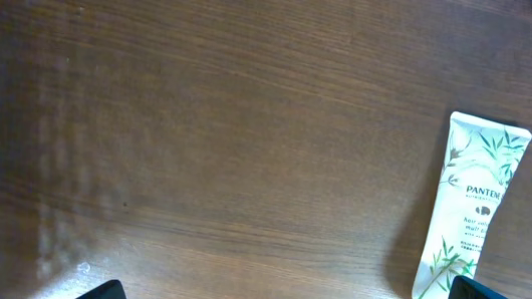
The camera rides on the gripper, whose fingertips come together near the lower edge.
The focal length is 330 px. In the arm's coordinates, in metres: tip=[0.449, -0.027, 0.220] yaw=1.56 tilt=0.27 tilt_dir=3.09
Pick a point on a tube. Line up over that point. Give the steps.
Tube: pixel (486, 143)
Spot straight below the gripper: (287, 171)
Gap right in the image ~ 0.182 m
Gap up in the image ~ 0.031 m
Image right, in the arm's axes = (cos(yaw), sin(yaw)) = (cos(1.56), sin(1.56)) = (0.011, 1.000)
Image up, in the arm's axes = (-sin(yaw), cos(yaw)) = (-1.000, 0.011)
Move = gap right * image right + gap up * image up = 0.182 * (0.011, 1.000) + 0.031 * (-1.000, 0.011) = (-0.029, 0.182) m
New position = tip + move = (0.449, -0.027) + (-0.029, 0.182) = (0.420, 0.155) m
Length of the move = sqrt((-0.029)**2 + 0.182**2) = 0.184 m
Lined up to begin with (within 0.02 m)? 0.184 >= 0.02, so no
